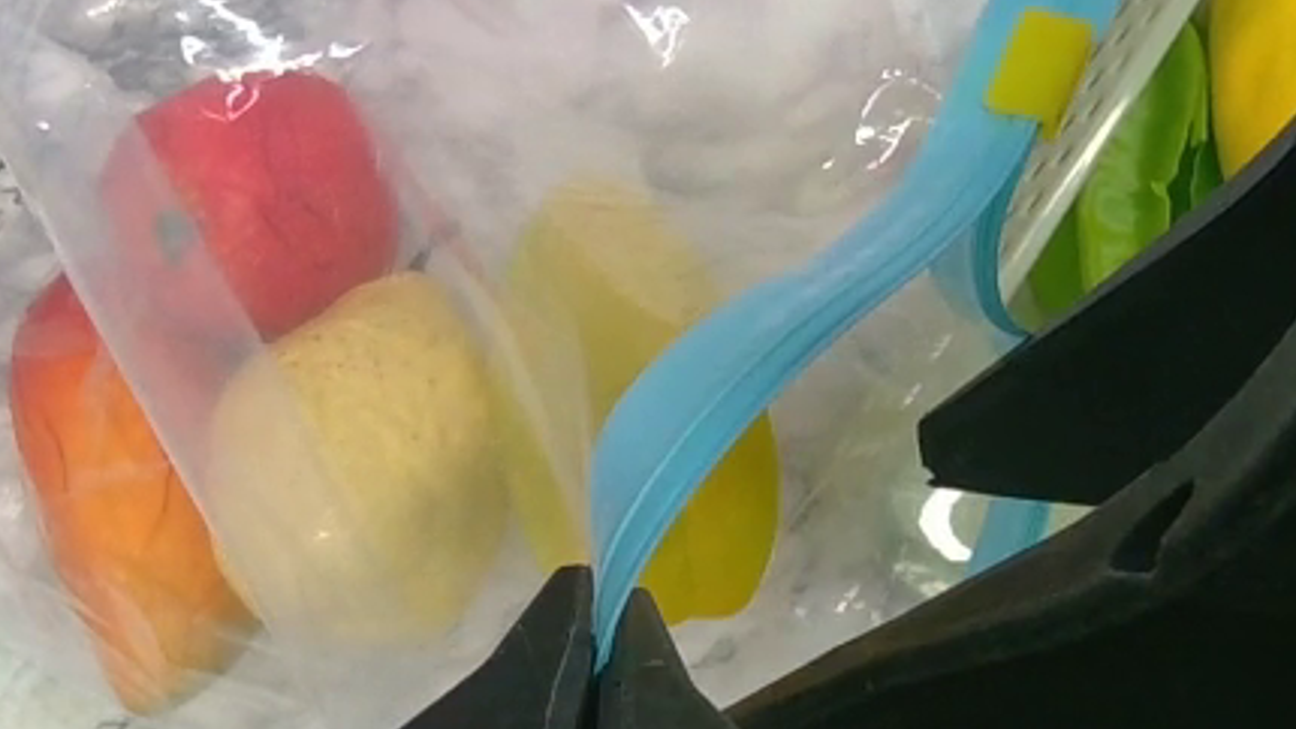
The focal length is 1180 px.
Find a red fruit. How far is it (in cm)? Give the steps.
Location: (266, 158)
Edges: (128, 264), (371, 143)
Size in pixels = √((371 − 128)² + (264 − 143)²) = 271 px
Real size ≈ 6.6 cm
Distance = focal length × real size ÷ size in pixels = 1180 × 6.6 ÷ 271 = 28.7 cm
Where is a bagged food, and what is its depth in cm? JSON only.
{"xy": [393, 134], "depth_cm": 32.3}
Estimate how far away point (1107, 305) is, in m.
0.177
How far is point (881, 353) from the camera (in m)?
0.352
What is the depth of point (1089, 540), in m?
0.104
